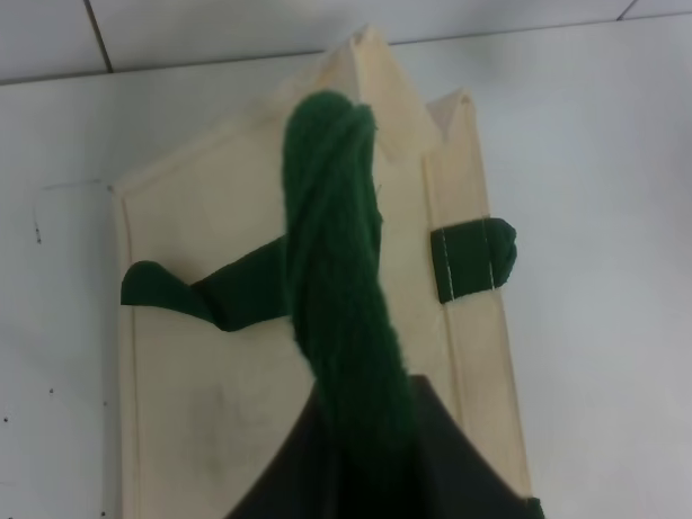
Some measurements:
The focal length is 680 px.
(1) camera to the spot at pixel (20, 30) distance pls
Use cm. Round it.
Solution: The z-distance from the camera to the spot at pixel (20, 30) is 43 centimeters.
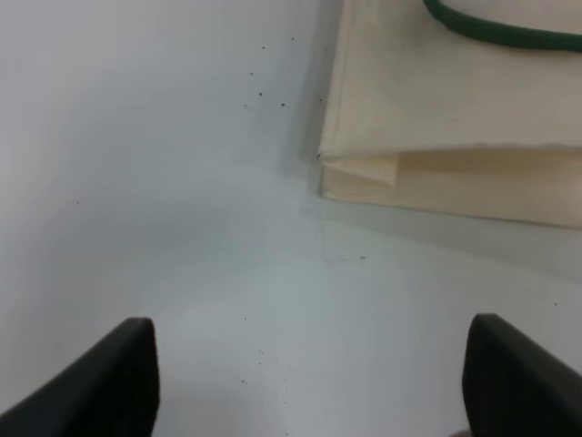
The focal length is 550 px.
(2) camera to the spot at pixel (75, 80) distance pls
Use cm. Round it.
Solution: The z-distance from the camera to the spot at pixel (75, 80) is 51 centimeters.
